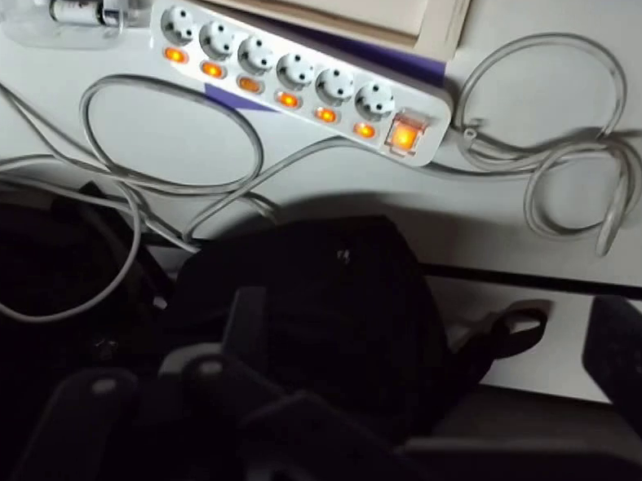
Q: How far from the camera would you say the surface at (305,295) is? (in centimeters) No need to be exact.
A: about 58cm
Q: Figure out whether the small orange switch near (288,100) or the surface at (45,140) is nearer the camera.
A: the small orange switch near (288,100)
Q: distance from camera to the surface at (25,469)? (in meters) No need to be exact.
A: about 0.09m
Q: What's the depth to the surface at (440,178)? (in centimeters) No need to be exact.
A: about 65cm
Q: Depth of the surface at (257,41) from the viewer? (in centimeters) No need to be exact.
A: about 60cm
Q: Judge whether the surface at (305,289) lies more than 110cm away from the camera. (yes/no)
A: no
